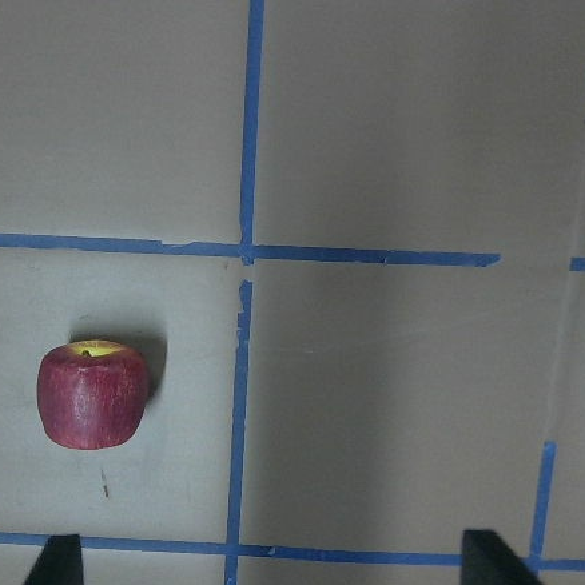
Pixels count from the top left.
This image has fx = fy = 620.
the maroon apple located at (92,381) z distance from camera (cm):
40.4
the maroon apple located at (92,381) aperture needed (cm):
7.3
